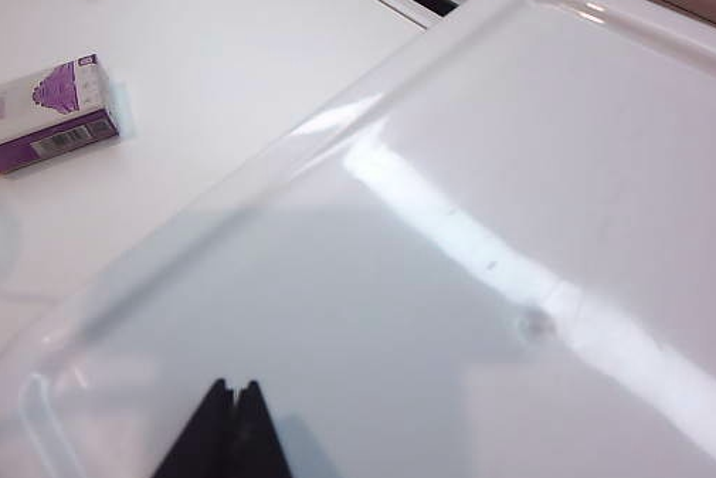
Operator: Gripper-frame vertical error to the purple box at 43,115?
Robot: down: 93 millimetres
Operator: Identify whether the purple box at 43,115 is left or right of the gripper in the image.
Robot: left
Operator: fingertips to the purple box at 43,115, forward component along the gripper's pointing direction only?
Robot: around 265 millimetres
